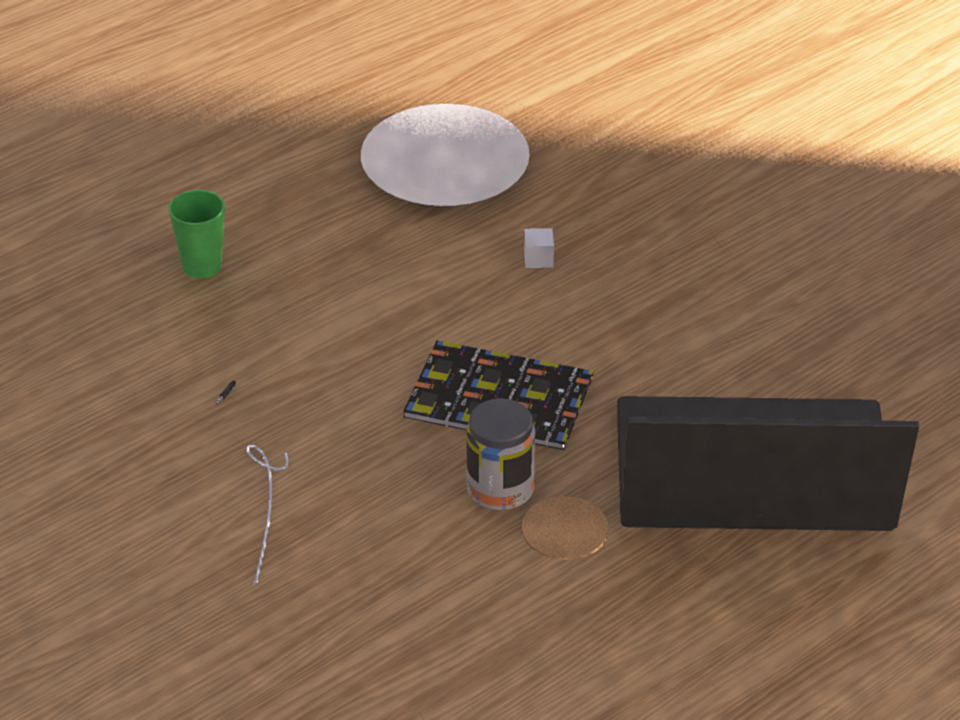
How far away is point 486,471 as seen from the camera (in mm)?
2944

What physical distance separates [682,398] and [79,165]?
0.915m

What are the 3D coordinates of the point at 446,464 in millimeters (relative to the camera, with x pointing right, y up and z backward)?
(-39, -123, -3045)

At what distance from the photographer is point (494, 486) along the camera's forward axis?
295.6cm

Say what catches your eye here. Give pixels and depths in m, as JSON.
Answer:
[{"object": "cup", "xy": [198, 231], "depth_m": 3.238}]

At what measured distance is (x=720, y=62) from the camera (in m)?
3.659

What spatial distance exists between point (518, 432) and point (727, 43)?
3.242 feet

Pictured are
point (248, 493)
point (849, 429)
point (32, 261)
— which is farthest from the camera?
point (32, 261)

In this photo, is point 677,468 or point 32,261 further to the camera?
point 32,261

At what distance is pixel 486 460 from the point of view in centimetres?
293.3

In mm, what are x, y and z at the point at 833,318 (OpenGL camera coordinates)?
(442, 52, -3243)

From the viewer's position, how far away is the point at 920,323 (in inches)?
127.39

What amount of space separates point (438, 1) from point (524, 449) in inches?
41.49

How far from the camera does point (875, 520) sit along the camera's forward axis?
294.5 centimetres

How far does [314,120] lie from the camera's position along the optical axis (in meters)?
3.555

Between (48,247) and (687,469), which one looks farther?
(48,247)

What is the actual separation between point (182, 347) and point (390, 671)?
1.957 feet

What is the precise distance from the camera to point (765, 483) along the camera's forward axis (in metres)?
2.892
